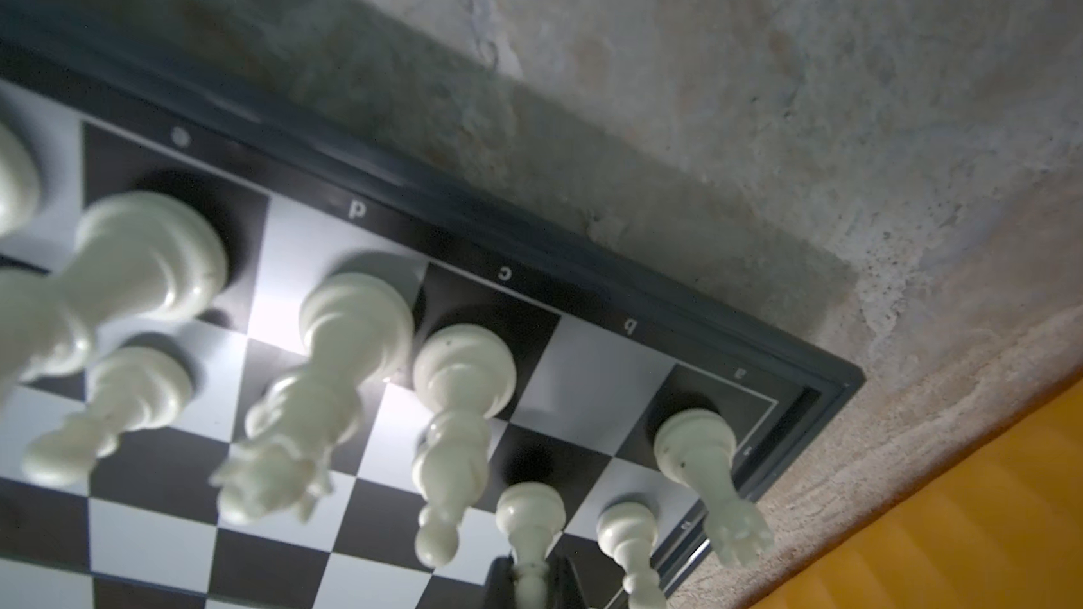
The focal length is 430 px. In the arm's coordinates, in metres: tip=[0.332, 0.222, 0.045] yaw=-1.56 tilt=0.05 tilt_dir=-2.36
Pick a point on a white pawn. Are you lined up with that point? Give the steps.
White pawn: at (530, 511)
Going straight down, the gripper lands at: (522, 506)
Gap right in the picture ≈ 0.002 m
Gap up in the picture ≈ 0.008 m
Picture right, in the arm's axes = (cos(yaw), sin(yaw)) = (cos(-1.56), sin(-1.56)) = (0.011, -1.000)
Picture up, in the arm's axes = (-sin(yaw), cos(yaw)) = (1.000, 0.011)
Move = gap right × picture right + gap up × picture up = 0.002 × (0.011, -1.000) + 0.008 × (1.000, 0.011) = (0.008, -0.002) m
New position = tip + move = (0.332, 0.222) + (0.008, -0.002) = (0.340, 0.220) m
Length of the move = √(0.008² + (-0.002)²) = 0.008 m
Lined up (within 0.02 m)? 0.008 < 0.02, so yes
